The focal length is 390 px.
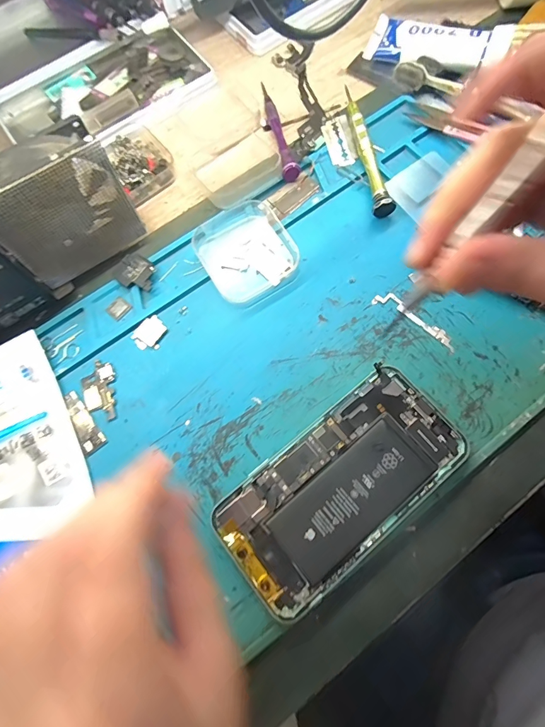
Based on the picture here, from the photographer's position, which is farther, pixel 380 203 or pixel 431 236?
pixel 380 203

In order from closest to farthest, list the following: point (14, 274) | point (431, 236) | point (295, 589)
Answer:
1. point (431, 236)
2. point (295, 589)
3. point (14, 274)

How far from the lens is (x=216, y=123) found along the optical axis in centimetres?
32.8

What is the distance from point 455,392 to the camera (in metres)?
0.24

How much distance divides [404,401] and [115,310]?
0.21 metres

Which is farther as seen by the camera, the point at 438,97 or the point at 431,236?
the point at 438,97

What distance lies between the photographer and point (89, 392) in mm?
258

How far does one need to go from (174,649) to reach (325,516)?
11.9cm

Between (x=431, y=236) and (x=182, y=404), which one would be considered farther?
(x=182, y=404)

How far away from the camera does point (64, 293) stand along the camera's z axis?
0.911 ft

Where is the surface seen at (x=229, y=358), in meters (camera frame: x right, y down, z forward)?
(-0.029, -0.004, 0.263)

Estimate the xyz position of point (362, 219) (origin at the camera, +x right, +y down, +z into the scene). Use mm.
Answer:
(68, -109, 288)

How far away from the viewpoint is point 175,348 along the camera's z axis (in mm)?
266

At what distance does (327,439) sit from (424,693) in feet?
1.07

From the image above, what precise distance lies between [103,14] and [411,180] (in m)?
0.32

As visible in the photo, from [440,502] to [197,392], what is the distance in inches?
6.48

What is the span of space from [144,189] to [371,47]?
23.4 cm

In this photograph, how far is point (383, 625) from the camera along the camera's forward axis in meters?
0.21

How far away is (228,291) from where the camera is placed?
27.4 centimetres

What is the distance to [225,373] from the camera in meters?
0.26

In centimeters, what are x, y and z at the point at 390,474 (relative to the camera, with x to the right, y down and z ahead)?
(7.0, 6.5, 22.7)

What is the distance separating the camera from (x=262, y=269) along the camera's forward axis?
27.6 cm

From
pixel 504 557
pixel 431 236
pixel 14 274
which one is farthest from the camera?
pixel 504 557
